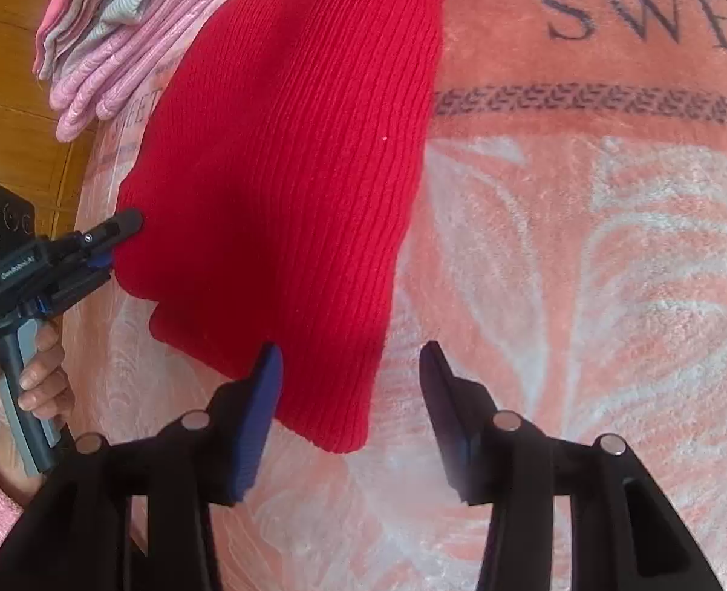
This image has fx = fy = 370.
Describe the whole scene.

Seen from above, a red ribbed knit item lies on a soft blanket with a pale leafy pattern. A hand at the left holds a gripper that touches the edge of the knit, while the dark jaws of a second gripper reach in from the bottom. Folded pink and grey cloths are stacked in the top left corner, near a brown wood-like surface.

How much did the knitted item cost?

The photo can't show what it cost, so I can't tell.

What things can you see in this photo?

There is a red ribbed knit item, a patterned blanket with some lettering, a stack of folded cloths, a hand holding a gripper tool, and the black jaws of another gripper.

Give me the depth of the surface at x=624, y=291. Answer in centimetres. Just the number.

11.2

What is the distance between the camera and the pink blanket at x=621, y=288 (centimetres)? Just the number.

11.3

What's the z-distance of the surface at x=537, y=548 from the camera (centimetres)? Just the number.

4.6

